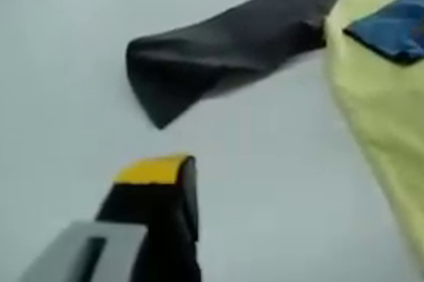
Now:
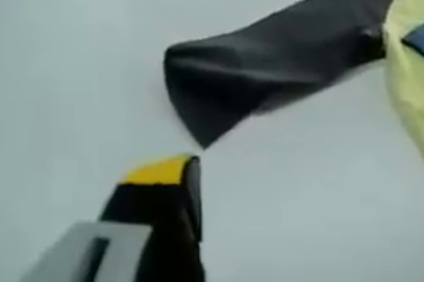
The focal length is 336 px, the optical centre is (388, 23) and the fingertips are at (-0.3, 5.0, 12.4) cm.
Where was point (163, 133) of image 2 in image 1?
[126, 120]
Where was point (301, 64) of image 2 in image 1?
[249, 53]
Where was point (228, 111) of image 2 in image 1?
[182, 95]
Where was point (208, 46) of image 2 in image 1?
[166, 39]
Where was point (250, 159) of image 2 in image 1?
[199, 139]
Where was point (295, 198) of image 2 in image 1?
[233, 173]
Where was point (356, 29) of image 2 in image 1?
[301, 21]
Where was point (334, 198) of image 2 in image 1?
[268, 175]
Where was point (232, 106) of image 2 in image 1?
[185, 91]
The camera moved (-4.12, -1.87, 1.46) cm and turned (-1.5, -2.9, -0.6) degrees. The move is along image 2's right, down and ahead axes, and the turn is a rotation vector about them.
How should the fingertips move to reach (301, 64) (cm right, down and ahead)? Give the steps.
Same point in image 1: (249, 53)
Lens distortion: too large to triangulate
Depth by eye: about 30.7 cm
Right of the camera: about -8.2 cm
Down from the camera: about 3.8 cm
From the fingertips = (right, down, depth) - fingertips = (-8.2, 3.8, 30.7) - (-0.3, 5.0, 12.4) = (-7.9, -1.2, 18.3) cm
Would the fingertips close on that exact spot? no
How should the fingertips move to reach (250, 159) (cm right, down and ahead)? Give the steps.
Same point in image 1: (199, 139)
Lens distortion: large, but it mostly cancels out here
Without the rotation = (199, 139) rotated by (1.5, 2.9, 0.6) degrees = (221, 125)
Shift in y = 125 - 159 = -34 px
Pixels from centre = 125 - 23 = 102 px
Depth = (focal length * move down - pixels from centre * move ahead) / shift = (336 * (-1.87) - 102 * 1.46) / (-34) = (-628.32 - 148.92) / (-34) = -777.24 / (-34) = 22.9 cm
Right of the camera: about -10.6 cm
Down from the camera: about 10.5 cm
From the fingertips = (right, down, depth) - fingertips = (-10.6, 10.5, 22.9) - (-0.3, 5.0, 12.4) = (-10.3, 5.5, 10.5) cm
Would the fingertips close on that exact spot? no
